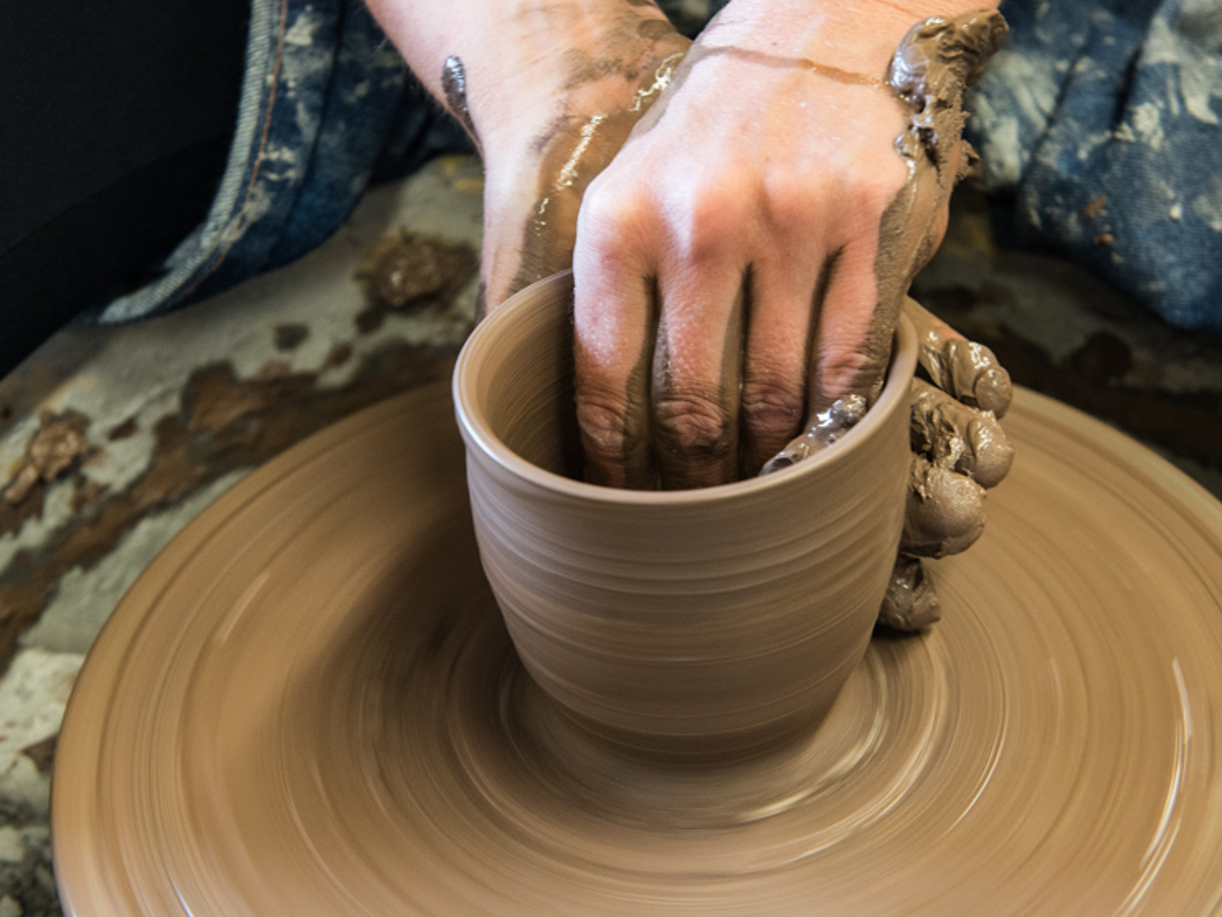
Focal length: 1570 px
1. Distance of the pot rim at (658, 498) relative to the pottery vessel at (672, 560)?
About 1.9 cm
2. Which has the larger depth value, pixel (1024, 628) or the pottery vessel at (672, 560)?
Pixel (1024, 628)
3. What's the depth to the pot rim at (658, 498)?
About 40.4 cm
